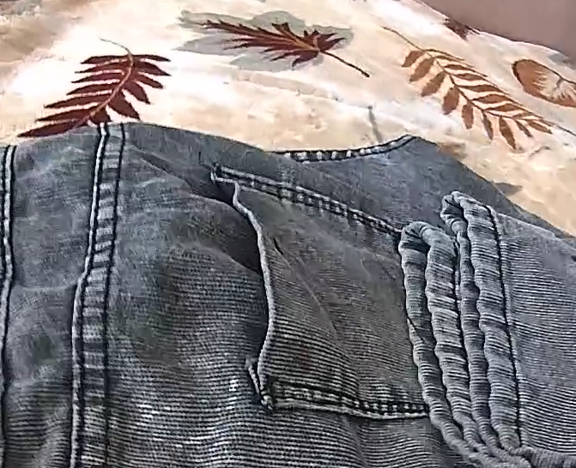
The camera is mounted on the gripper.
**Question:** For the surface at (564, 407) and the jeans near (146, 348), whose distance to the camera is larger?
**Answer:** the surface at (564, 407)

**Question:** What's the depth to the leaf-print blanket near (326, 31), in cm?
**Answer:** 44.8 cm

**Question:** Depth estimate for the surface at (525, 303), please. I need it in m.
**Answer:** 0.208 m

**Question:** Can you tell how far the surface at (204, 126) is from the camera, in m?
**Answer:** 0.299 m

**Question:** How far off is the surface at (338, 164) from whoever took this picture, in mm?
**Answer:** 269 mm

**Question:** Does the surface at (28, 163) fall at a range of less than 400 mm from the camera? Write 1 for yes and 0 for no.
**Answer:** 1

